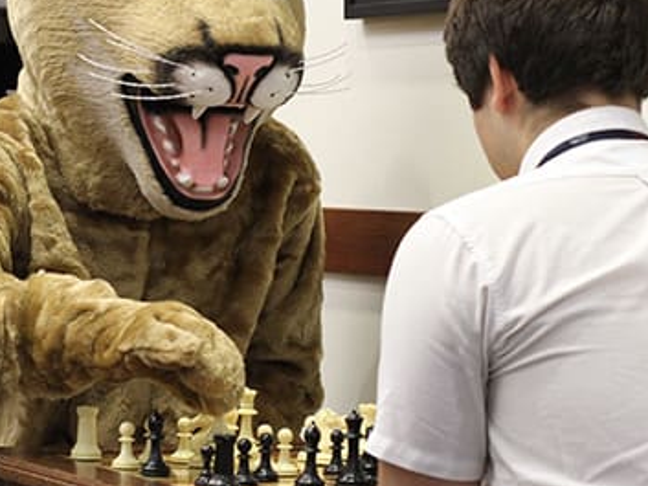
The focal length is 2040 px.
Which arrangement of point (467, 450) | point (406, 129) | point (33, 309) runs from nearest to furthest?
point (467, 450) < point (33, 309) < point (406, 129)

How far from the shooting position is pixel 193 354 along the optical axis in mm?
2367

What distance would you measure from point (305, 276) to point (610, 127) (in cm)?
121

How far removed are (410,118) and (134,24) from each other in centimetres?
67

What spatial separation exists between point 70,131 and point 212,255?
28 cm

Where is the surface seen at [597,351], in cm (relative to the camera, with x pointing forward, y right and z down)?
(181, 24, 10)

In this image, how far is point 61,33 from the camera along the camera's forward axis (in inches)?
114

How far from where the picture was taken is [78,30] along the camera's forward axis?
287cm

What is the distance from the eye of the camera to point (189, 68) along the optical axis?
278 centimetres

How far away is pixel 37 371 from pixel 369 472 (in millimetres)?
442

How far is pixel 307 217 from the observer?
122 inches

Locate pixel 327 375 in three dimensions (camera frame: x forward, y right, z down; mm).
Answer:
(3584, 6, 232)

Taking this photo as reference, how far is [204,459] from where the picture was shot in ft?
7.83

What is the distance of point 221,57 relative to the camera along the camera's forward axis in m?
2.78

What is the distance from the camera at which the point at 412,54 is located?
3333mm

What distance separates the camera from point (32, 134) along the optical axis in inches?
115

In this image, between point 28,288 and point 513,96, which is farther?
point 28,288

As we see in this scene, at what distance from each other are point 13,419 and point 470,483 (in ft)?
3.65

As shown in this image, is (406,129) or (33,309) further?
(406,129)

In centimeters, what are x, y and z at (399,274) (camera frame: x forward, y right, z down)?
(189, 7, 3)

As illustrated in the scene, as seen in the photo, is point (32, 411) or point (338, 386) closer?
point (32, 411)

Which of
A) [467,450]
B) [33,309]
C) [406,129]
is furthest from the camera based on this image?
[406,129]

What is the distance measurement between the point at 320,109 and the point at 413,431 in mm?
1781
